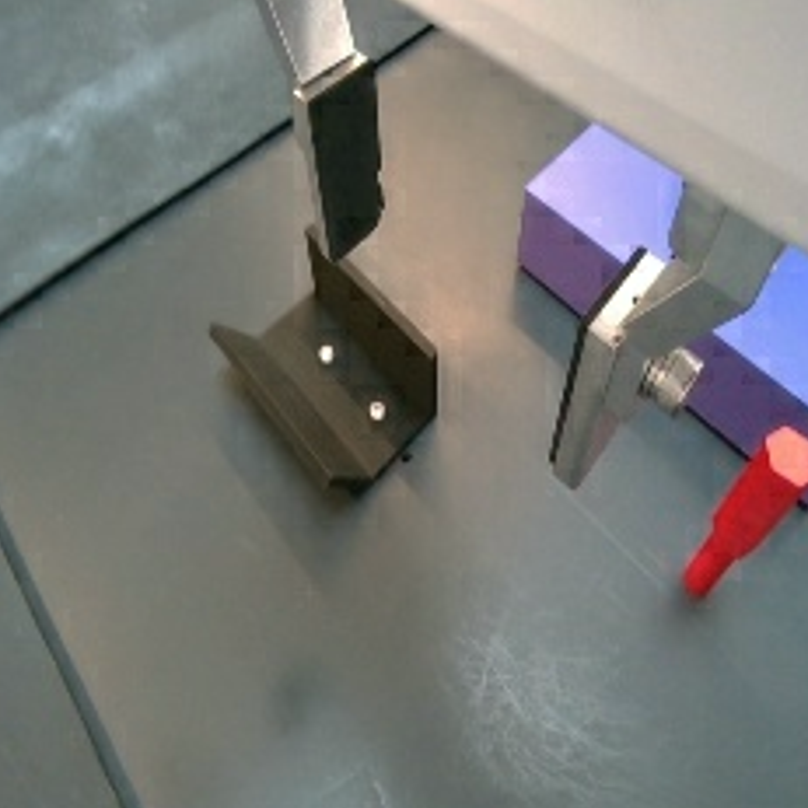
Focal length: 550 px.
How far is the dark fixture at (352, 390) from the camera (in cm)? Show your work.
True span ≈ 12.2 cm
Endpoints: (282, 317), (408, 448)
Span in the image = √((408 − 282)² + (448 − 317)²) = 182 px
Depth = focal length × true span / span in the image = 550 × 12.2 / 182 = 36.9 cm
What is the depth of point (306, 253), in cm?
42.5
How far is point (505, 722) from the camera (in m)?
0.28
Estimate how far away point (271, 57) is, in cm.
48.2
